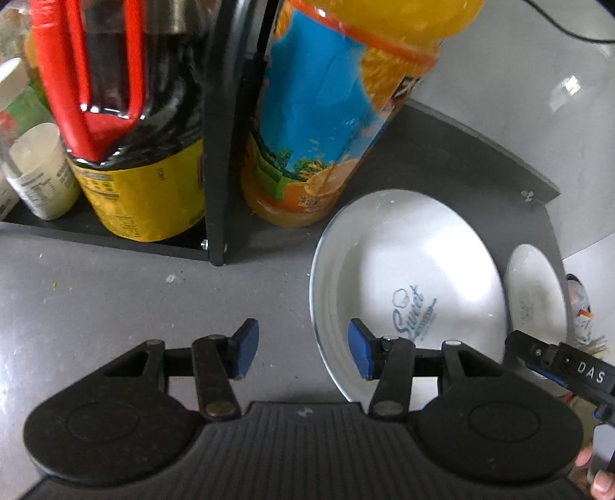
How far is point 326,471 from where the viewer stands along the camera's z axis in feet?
0.13

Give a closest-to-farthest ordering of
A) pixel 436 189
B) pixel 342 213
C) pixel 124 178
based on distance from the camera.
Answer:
pixel 124 178, pixel 342 213, pixel 436 189

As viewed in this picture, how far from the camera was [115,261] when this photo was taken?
189 mm

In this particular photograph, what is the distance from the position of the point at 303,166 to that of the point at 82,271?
7.40 inches

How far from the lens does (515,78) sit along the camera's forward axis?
0.23m

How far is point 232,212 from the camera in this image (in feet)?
0.77

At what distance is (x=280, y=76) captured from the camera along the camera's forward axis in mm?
120

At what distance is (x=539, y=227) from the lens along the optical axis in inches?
15.64

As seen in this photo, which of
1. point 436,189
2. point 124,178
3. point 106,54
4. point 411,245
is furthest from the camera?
point 436,189

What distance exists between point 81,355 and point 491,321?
363mm

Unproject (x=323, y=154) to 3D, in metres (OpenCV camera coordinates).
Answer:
(0.011, -0.055, 0.152)

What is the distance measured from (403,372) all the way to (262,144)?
0.15m

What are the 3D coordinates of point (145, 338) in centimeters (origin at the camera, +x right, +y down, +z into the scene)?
(-11.4, 6.1, 17.7)

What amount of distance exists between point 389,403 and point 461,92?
369 mm

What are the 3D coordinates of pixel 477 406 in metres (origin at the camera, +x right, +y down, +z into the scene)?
(0.042, 0.037, 0.053)

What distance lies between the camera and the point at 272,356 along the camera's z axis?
0.20m

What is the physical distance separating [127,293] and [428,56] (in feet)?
0.78

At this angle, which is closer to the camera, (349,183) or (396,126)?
(349,183)

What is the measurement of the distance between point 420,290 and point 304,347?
0.12 m

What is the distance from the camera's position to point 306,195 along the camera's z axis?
0.19 metres

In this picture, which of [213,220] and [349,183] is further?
[349,183]

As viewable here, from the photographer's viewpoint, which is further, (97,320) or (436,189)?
(436,189)

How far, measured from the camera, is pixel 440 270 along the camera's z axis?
0.26 meters
